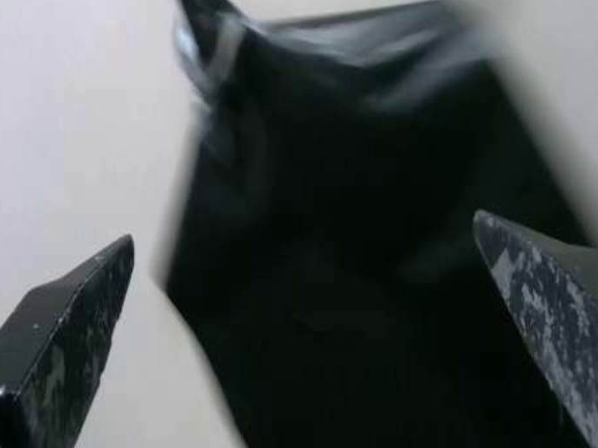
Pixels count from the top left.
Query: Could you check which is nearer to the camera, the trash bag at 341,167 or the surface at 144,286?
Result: The trash bag at 341,167 is in front.
